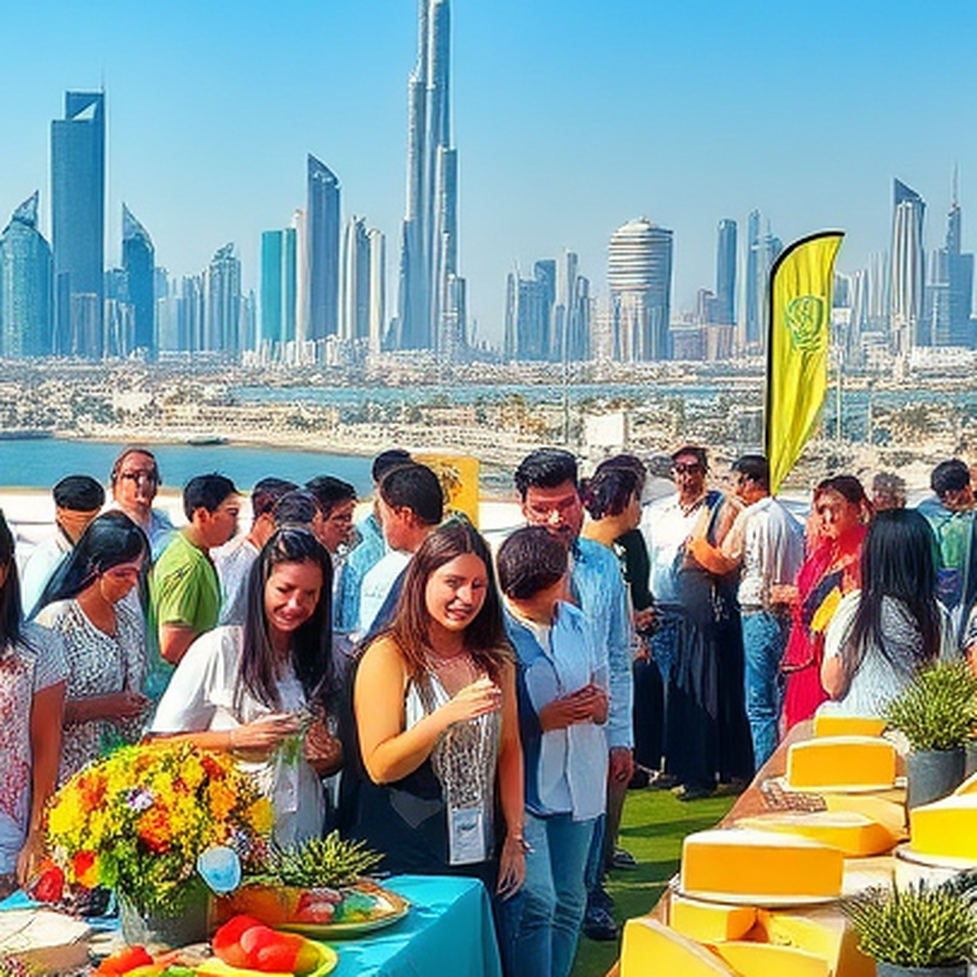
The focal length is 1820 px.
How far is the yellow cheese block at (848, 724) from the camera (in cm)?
509.4
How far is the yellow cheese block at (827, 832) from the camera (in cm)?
408.6
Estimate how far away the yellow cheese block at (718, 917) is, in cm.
326.0
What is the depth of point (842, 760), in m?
4.652
